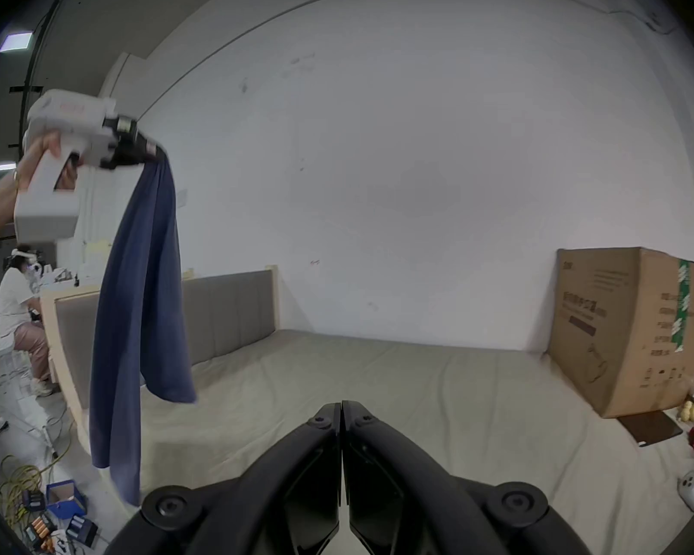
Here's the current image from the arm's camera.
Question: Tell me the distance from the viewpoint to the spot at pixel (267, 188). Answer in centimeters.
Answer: 142.7

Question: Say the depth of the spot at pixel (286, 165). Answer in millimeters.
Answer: 1365

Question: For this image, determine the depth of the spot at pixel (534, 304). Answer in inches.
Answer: 37.1

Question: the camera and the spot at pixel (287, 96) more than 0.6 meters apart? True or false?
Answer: true

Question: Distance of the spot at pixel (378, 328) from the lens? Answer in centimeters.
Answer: 123.9

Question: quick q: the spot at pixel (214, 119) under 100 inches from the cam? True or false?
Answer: true

